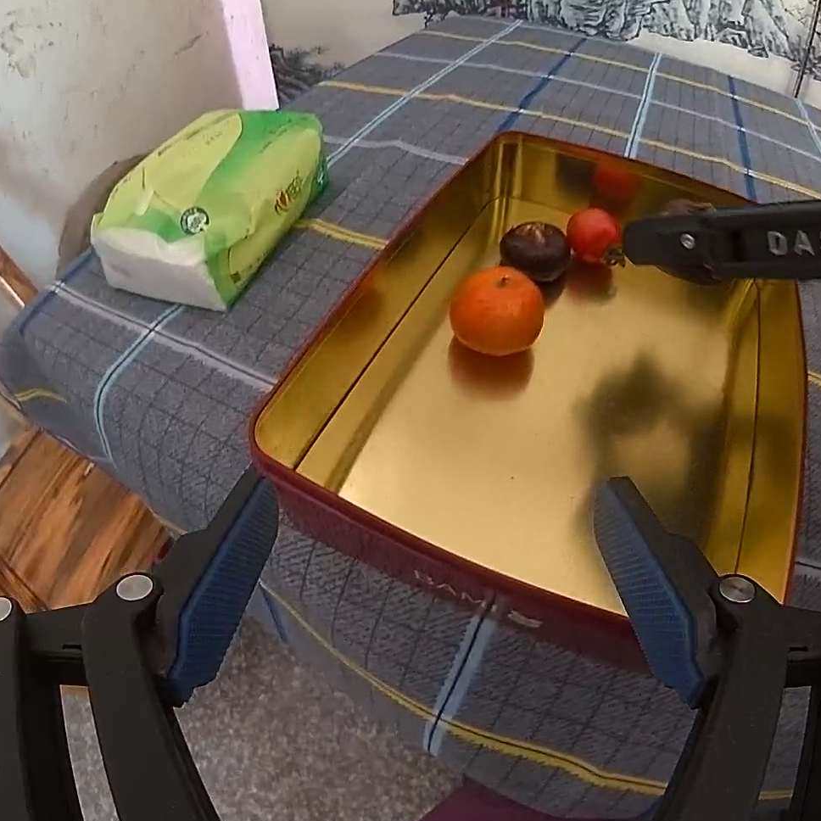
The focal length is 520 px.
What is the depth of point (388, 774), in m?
0.55
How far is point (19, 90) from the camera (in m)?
0.55
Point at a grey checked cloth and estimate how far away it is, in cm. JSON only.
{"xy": [151, 386], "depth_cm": 22.7}
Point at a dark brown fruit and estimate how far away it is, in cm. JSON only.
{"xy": [533, 248], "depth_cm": 25.6}
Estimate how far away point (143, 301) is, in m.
0.27
